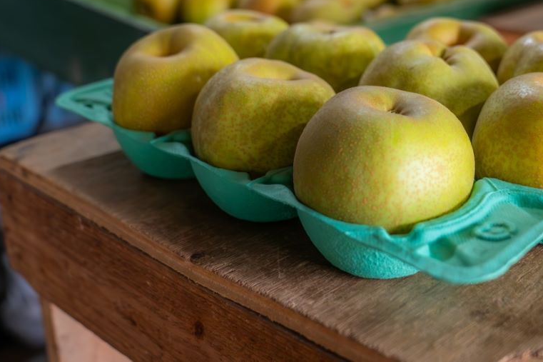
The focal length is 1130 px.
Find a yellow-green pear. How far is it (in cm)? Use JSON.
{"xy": [382, 158], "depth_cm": 62.2}
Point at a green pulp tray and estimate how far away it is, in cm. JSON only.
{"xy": [430, 240], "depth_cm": 61.0}
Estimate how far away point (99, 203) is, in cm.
71.3
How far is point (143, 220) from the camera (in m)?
0.694
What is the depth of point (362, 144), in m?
0.625
